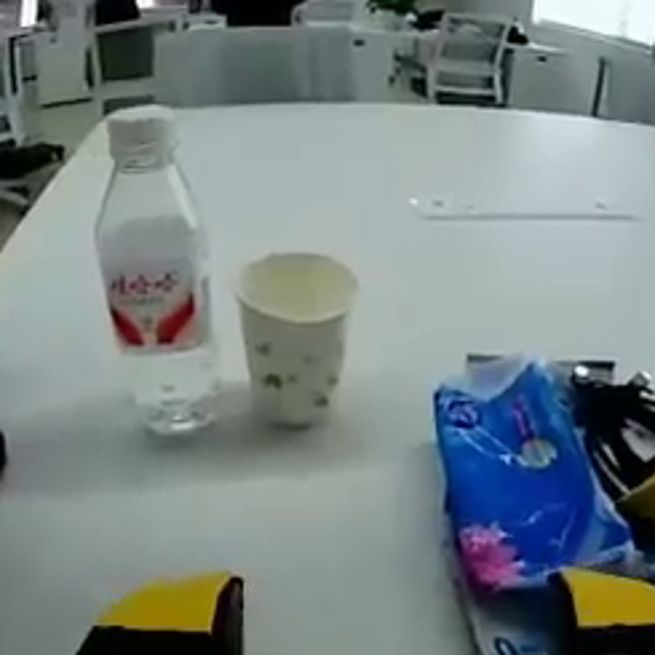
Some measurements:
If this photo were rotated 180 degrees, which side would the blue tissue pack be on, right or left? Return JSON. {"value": "left"}
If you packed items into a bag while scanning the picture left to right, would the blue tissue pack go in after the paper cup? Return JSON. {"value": "yes"}
